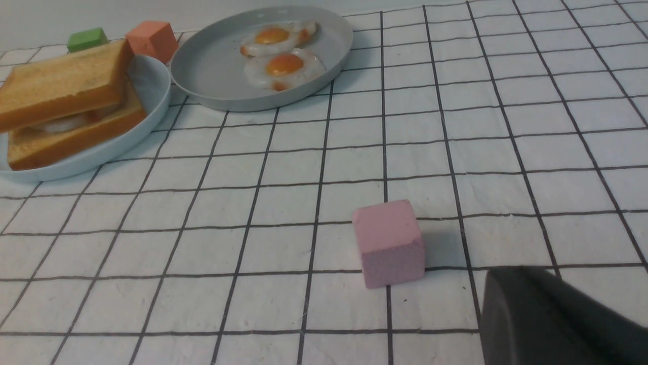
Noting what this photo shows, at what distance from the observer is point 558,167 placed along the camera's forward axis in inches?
12.64

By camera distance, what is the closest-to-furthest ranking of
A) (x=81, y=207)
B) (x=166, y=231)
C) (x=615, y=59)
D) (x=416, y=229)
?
(x=416, y=229) < (x=166, y=231) < (x=81, y=207) < (x=615, y=59)

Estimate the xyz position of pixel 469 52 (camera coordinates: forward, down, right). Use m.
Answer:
(0.444, -0.133, 0.130)

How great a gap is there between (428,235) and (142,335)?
0.602ft

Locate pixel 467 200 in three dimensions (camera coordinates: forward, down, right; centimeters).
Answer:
(31.1, 0.6, 9.0)

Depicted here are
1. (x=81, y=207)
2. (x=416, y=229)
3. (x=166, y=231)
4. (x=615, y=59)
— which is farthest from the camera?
(x=615, y=59)

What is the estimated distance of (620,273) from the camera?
0.842ft

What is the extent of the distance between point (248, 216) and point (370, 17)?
0.312m

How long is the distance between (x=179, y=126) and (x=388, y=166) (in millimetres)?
201

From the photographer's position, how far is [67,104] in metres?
0.391

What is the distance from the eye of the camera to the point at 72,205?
361mm

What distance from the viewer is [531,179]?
1.036ft

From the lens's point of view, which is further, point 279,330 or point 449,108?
point 449,108

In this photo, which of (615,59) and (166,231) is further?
(615,59)

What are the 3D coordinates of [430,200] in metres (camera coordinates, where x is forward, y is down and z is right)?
(0.315, 0.006, 0.067)

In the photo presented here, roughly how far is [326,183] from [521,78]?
202 millimetres

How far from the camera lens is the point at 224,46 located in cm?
50.9

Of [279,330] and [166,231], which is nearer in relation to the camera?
[279,330]

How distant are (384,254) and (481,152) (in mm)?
139

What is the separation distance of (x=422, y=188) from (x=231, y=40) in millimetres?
312

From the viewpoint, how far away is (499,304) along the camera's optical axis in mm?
94

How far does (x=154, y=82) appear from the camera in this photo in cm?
46.6

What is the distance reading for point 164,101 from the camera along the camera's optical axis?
418 millimetres
